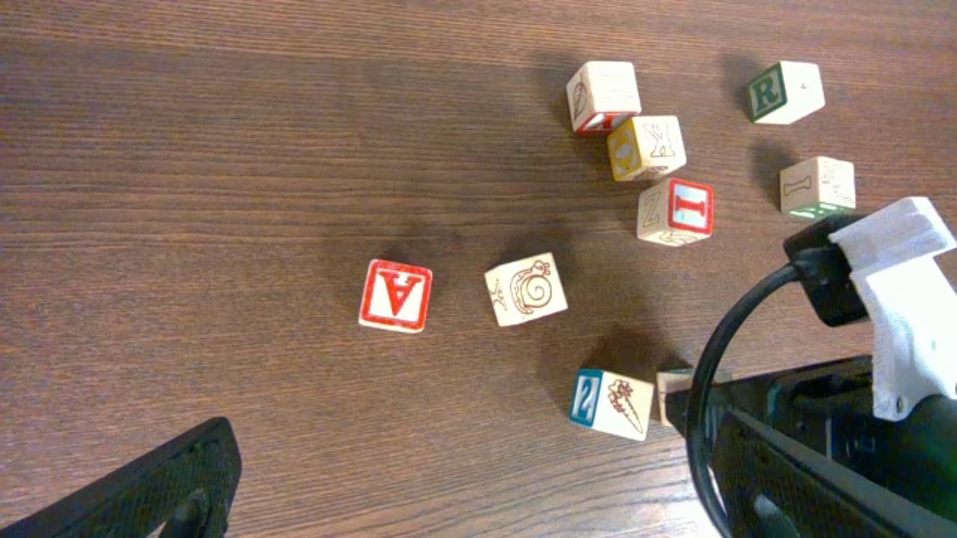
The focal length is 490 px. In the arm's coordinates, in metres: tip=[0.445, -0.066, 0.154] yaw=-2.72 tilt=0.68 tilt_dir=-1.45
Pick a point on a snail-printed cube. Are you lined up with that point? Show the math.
Snail-printed cube: pixel (524, 283)
Where the gripper would land, going straight down: (402, 392)
Error right in the picture ≈ 0.055 m
Error up in the picture ≈ 0.055 m
Picture right, in the arm's axes = (cos(yaw), sin(yaw)) = (cos(-2.72), sin(-2.72)) = (-0.912, -0.409)
Picture up, in the arm's axes = (-sin(yaw), cos(yaw)) = (0.409, -0.912)
Move = error right × picture right + error up × picture up = 0.055 × (-0.912, -0.409) + 0.055 × (0.409, -0.912) = (-0.028, -0.073) m
New position = tip + move = (0.445, -0.066) + (-0.028, -0.073) = (0.417, -0.139) m
Length of the move = √((-0.028)² + (-0.073)²) = 0.078 m
Lined up (within 0.02 m)? 0.078 ≥ 0.02, so no
